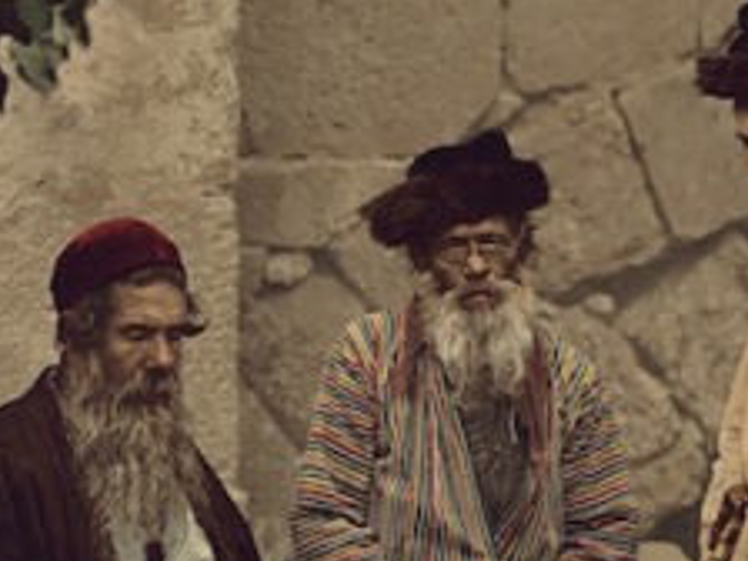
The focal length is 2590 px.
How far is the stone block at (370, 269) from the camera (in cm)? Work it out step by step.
Endpoints: (343, 228), (399, 304)
Physical size ~ 25.3 cm
Size in the image = sqrt((399 - 343)**2 + (304 - 228)**2) = 94 px
Distance = focal length * physical size / size in the image = 2590 * 25.3 / 94 = 697.1 cm
